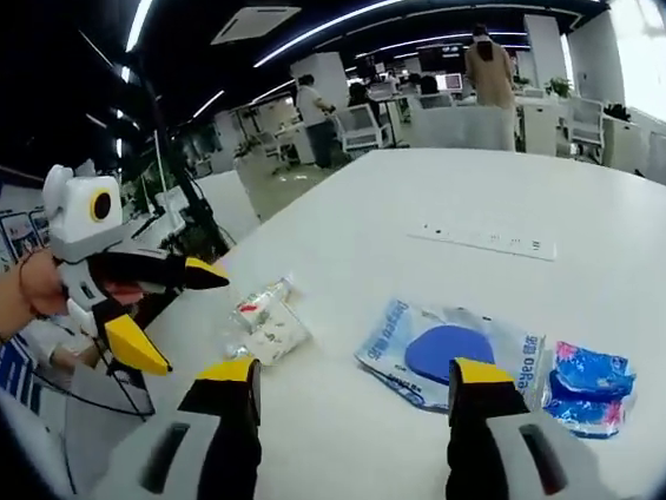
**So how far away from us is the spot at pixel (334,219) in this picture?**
24.8 inches

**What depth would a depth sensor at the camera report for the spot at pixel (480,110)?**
31.6 inches

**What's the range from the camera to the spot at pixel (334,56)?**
172.0 inches

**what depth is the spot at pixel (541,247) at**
12.8 inches

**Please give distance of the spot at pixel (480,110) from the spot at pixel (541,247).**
31.7 inches

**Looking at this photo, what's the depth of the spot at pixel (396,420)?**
8.5 inches

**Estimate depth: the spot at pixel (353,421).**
9.0 inches

